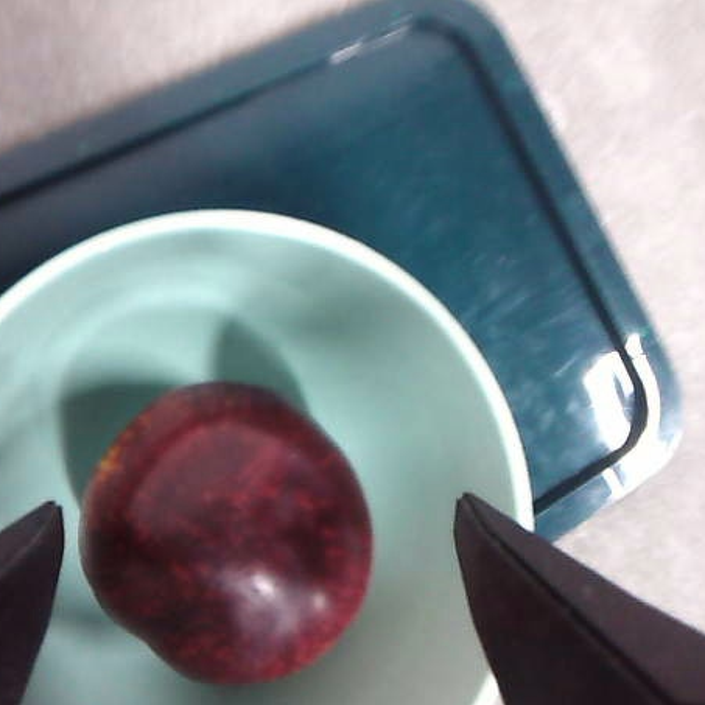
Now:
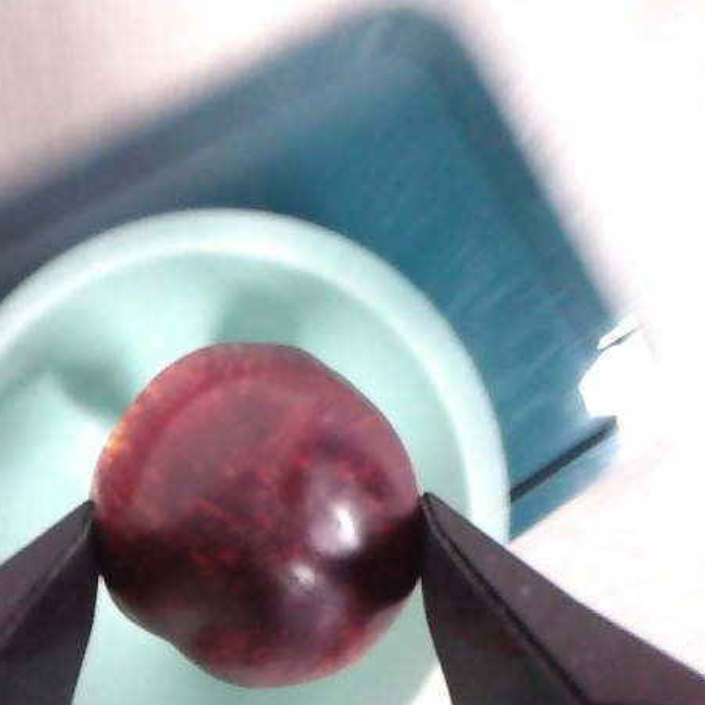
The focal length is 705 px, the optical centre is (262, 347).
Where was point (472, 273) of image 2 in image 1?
[496, 273]
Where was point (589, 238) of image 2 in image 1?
[619, 241]
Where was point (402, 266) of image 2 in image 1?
[422, 264]
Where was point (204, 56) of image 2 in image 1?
[218, 26]
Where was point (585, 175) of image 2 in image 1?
[619, 173]
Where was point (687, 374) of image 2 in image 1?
out of view
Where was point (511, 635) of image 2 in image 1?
on the gripper
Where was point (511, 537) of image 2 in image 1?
hidden
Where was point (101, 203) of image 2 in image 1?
[101, 183]
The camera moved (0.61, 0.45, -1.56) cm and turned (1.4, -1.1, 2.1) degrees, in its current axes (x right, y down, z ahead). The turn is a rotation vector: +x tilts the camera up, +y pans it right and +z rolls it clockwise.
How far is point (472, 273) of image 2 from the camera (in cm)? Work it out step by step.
Same point in image 1: (496, 273)
Lens distortion: small
With the camera's turn undone = (496, 273) rotated by (-1.4, 1.1, -2.1) degrees = (508, 281)
Disparity in x = 508 - 472 = 36 px
Pixels from centre = 508 - 262 = 246 px
Depth = (focal length * move right - pixels from centre * move ahead) / disparity = (705 * 0.61 - 246 * (-1.56)) / 36 = (430.05 - (-383.76)) / 36 = 813.81 / 36 = 22.6 cm
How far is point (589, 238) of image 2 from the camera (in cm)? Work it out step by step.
Same point in image 1: (619, 241)
Lens distortion: small
With the camera's turn undone = (619, 241) rotated by (-1.4, 1.1, -2.1) degrees = (631, 244)
Disparity in x = 631 - 589 = 42 px
Pixels from centre = 631 - 262 = 369 px
Depth = (focal length * move right - pixels from centre * move ahead) / disparity = (705 * 0.61 - 369 * (-1.56)) / 42 = (430.05 - (-575.64)) / 42 = 1005.69 / 42 = 23.9 cm
